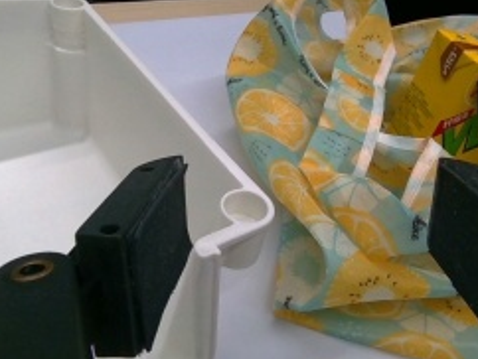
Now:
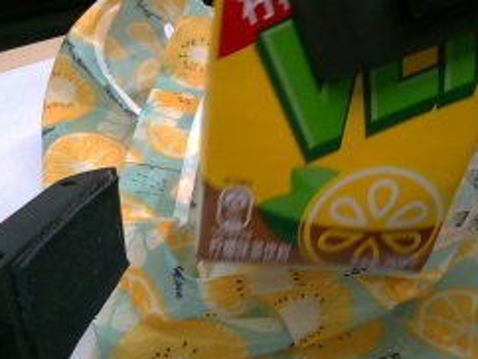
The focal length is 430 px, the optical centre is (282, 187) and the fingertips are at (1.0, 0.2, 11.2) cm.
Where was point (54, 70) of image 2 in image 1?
[247, 29]
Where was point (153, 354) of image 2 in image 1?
[365, 279]
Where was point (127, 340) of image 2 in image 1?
[347, 264]
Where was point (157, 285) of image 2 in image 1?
[387, 227]
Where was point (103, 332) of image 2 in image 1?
[330, 254]
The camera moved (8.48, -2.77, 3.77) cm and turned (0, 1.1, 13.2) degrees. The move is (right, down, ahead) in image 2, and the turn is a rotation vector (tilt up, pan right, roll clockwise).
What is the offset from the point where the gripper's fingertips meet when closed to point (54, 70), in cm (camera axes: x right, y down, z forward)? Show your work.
Same point in image 1: (247, 29)
Lens distortion: small
With the camera's turn undone = (247, 29) rotated by (0, -1.1, -13.2) degrees = (203, 42)
Disparity in x = 203 − 54 = 149 px
Pixels from centre = 203 − 282 = -79 px
Depth = (focal length × move right − pixels from centre × move ahead) / disparity = (430 × 8.48 − (-79) × 3.77) / 149 = (3646.4 − (-297.83)) / 149 = 3944.23 / 149 = 26.5 cm
Right of the camera ≈ -14.2 cm
Down from the camera ≈ -7.3 cm
From the fingertips = (right, down, depth) − fingertips = (-14.2, -7.3, 26.5) − (1.0, 0.2, 11.2) = (-15.2, -7.5, 15.3) cm
Would the fingertips close on that exact spot? no
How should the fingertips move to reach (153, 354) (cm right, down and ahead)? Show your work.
Same point in image 1: (365, 279)
Lens distortion: small
With the camera's turn undone = (365, 279) rotated by (0, -1.1, -13.2) degrees = (375, 258)
Disparity in x = 375 − 153 = 222 px
Pixels from centre = 375 − 282 = 93 px
Depth = (focal length × move right − pixels from centre × move ahead) / disparity = (430 × 8.48 − 93 × 3.77) / 222 = (3646.4 − 350.61) / 222 = 3295.79 / 222 = 14.8 cm
Right of the camera = (x − centre x) × depth / focal length = (153 − 282) × 14.8 / 430 = -4.4 cm
Down from the camera = (y − centre y) × depth / focal length = (354 − 187) × 14.8 / 430 = 5.7 cm
From the fingertips = (right, down, depth) − fingertips = (-4.4, 5.7, 14.8) − (1.0, 0.2, 11.2) = (-5.4, 5.5, 3.6) cm
Would the fingertips close on that exact spot? no
